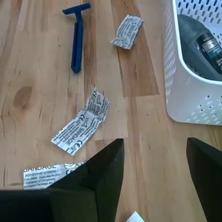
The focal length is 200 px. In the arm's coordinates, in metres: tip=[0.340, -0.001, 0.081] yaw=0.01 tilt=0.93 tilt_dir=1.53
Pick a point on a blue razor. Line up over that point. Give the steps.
Blue razor: pixel (75, 37)
Spot straight below the gripper: (144, 182)
Gap right in the picture ≈ -0.092 m
Gap up in the picture ≈ 0.179 m
Picture right, in the arm's axes = (cos(yaw), sin(yaw)) = (cos(0.01), sin(0.01)) = (1.000, 0.010)
Picture up, in the arm's axes = (-sin(yaw), cos(yaw)) = (-0.010, 1.000)
Move = gap right × picture right + gap up × picture up = -0.092 × (1.000, 0.010) + 0.179 × (-0.010, 1.000) = (-0.094, 0.178) m
Target = tip + move = (0.340, -0.001) + (-0.094, 0.178) = (0.246, 0.177) m
Length of the move = √((-0.094)² + 0.178²) = 0.201 m
Already lined up (within 0.02 m)? 0.201 ≥ 0.02, so no
